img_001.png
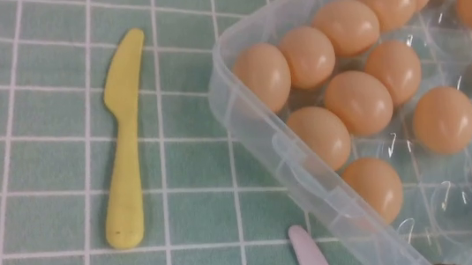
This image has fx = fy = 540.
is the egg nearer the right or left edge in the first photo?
right
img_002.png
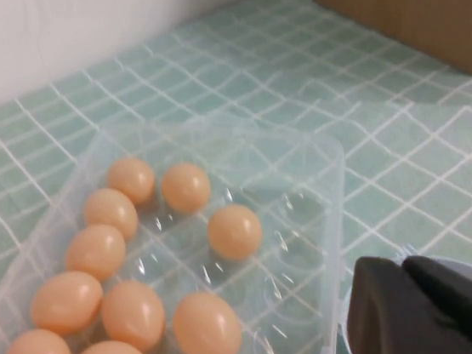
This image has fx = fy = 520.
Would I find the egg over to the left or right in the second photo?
left
